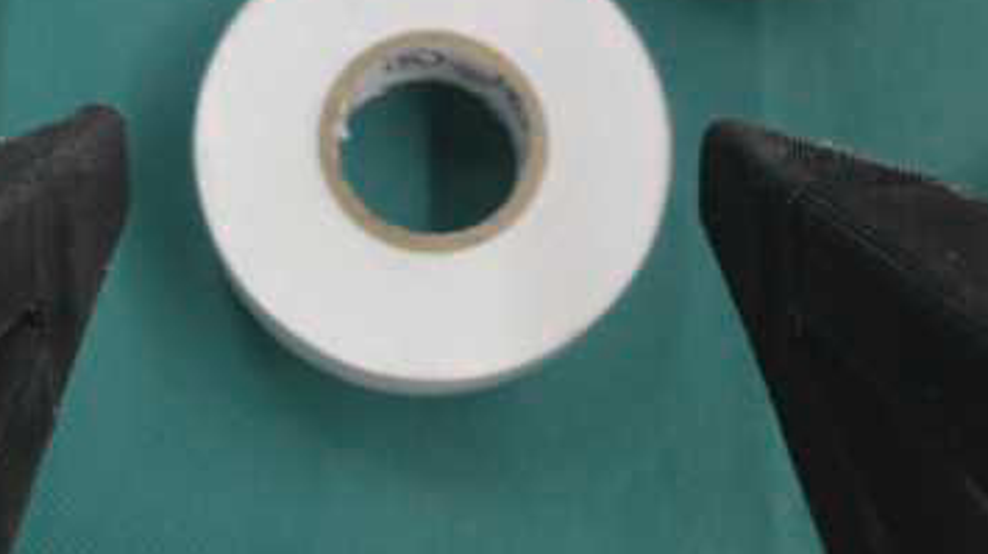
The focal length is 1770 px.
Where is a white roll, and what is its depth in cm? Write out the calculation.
Position in the image: (404, 1)
Edge pixels: (196, 155), (669, 155)
Apparent size = 669 − 196 = 473 px
Actual size ≈ 7.4 cm
Depth = focal length × actual size / apparent size = 1770 × 7.4 / 473 = 27.7 cm
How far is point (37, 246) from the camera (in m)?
0.14
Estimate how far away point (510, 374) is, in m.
0.27
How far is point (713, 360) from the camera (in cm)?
28.9
